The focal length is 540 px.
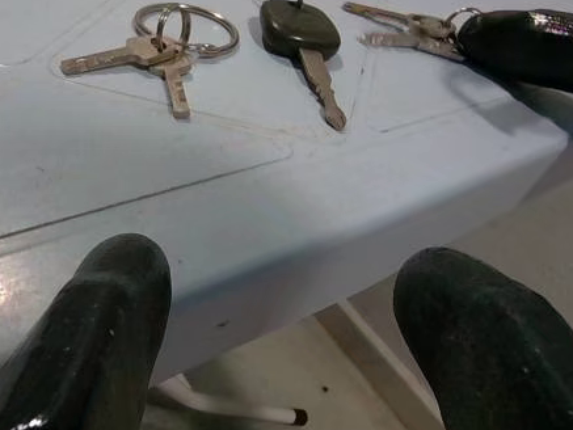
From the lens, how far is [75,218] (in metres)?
0.130

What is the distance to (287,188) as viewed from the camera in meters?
0.163

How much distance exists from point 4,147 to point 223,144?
6.4 centimetres

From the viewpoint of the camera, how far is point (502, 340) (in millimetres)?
71

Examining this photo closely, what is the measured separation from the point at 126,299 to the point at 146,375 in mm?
24

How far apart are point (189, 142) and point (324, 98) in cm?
6.3

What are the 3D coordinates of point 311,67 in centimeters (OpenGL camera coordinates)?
(1.0, 6.0, -21.7)

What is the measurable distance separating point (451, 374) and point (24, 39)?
176 millimetres

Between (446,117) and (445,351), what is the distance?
0.157m

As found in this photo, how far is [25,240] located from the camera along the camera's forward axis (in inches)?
4.76

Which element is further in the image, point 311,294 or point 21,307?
point 311,294

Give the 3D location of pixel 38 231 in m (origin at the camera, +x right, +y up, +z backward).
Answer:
(-0.060, -0.004, -0.124)

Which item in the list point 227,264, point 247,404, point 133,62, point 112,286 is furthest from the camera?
point 247,404

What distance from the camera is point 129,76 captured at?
18.2 centimetres

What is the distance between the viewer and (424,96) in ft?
0.765

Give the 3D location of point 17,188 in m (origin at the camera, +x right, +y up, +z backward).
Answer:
(-0.070, 0.007, -0.132)

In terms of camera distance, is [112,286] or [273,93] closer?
[112,286]

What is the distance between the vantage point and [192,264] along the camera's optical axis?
0.429 ft

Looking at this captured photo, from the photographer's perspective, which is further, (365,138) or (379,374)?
(379,374)

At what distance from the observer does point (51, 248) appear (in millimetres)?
122

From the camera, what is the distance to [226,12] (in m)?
0.240

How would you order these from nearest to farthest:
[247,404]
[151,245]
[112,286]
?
[112,286], [151,245], [247,404]
